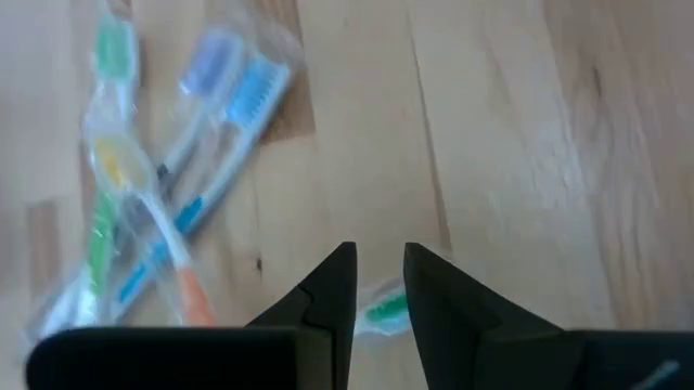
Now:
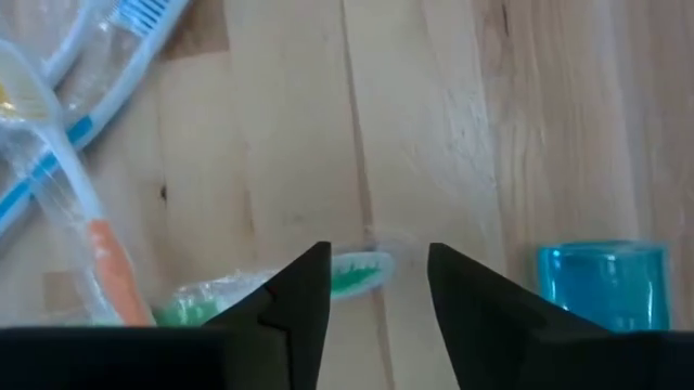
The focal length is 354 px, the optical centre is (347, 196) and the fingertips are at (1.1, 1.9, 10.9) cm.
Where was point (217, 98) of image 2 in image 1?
[306, 176]
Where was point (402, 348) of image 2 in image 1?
out of view
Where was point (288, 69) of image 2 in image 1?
[371, 145]
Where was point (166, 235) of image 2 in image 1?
[261, 301]
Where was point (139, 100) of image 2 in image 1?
[239, 183]
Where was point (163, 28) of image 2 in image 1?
[260, 120]
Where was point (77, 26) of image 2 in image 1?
[193, 125]
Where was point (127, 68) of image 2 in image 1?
[230, 156]
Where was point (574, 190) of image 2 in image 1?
out of view
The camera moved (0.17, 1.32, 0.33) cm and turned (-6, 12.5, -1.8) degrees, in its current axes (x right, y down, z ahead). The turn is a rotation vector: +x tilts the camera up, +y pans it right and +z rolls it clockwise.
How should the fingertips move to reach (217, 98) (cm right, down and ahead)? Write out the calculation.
Match in image 1: (306, 176)
Lens distortion: small
Corrected for the turn = (306, 176) rotated by (6, -12.5, 1.8) degrees = (225, 134)
Disparity in y = 134 - 98 = 36 px
Pixels from centre = 134 - 196 = -62 px
Depth = (focal length * move down - pixels from centre * move ahead) / disparity = (354 * 1.32 - (-62) * 0.33) / 36 = (467.28 - (-20.46)) / 36 = 487.74 / 36 = 13.5 cm
Right of the camera = (x - centre x) * depth / focal length = (217 - 347) * 13.5 / 354 = -5.0 cm
Down from the camera = (y - centre y) * depth / focal length = (98 - 196) * 13.5 / 354 = -3.7 cm
Offset = (right, down, depth) - fingertips = (-5.0, -3.7, 13.5) - (1.1, 1.9, 10.9) = (-6.1, -5.6, 2.6) cm
Between the fingers? no
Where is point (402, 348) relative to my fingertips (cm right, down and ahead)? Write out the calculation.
Match in image 1: out of view, so can't triangulate
Depth by eye ≈ 12.5 cm
Right of the camera = (x - centre x) * depth / focal length = (402 - 347) * 12.5 / 354 = 1.9 cm
Down from the camera = (y - centre y) * depth / focal length = (348 - 196) * 12.5 / 354 = 5.4 cm
Offset = (right, down, depth) - fingertips = (1.9, 5.4, 12.5) - (1.1, 1.9, 10.9) = (0.8, 3.5, 1.6) cm
Between the fingers? no
